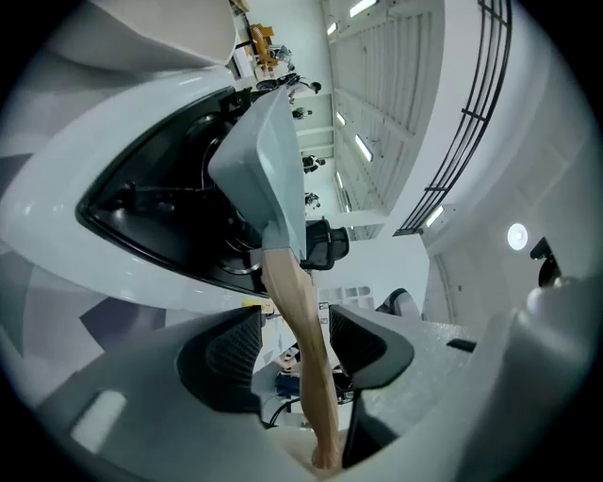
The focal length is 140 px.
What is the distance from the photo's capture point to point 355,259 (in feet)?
10.406

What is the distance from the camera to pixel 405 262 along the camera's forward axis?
9.681 ft

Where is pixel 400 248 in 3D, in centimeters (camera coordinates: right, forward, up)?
(253.8, 312.3, -27.0)

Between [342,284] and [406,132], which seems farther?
[342,284]

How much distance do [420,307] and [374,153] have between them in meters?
3.846

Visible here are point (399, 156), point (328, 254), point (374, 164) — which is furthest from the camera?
point (374, 164)

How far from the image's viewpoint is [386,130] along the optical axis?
2.217 meters

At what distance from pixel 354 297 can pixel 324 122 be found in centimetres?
572.9

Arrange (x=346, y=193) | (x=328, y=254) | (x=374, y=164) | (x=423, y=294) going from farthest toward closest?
(x=346, y=193) > (x=374, y=164) > (x=423, y=294) > (x=328, y=254)

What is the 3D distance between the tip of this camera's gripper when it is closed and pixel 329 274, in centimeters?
312.8

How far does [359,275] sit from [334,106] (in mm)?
5406

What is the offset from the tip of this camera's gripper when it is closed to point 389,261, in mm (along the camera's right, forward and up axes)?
(2127, 2916, -516)

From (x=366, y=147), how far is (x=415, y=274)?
3.229 m

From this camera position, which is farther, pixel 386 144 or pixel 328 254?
pixel 386 144

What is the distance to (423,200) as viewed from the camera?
234.1 cm

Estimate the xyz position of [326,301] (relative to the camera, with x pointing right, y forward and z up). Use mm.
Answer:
(547, 2727, -1318)

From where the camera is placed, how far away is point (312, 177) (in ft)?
17.139

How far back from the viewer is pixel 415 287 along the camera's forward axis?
2.658 m

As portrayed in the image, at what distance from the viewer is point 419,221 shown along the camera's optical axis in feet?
9.803

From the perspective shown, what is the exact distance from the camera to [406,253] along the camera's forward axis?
3038 mm

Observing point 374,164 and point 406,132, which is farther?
point 374,164

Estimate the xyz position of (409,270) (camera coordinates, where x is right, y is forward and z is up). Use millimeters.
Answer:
(2611, 2850, -796)

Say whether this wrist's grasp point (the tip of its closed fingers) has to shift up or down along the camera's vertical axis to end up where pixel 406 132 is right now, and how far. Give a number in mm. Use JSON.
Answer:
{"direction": "up", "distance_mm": 1714}

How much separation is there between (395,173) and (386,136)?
31.93 inches

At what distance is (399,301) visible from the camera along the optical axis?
0.133m

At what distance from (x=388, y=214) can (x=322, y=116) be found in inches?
170.05
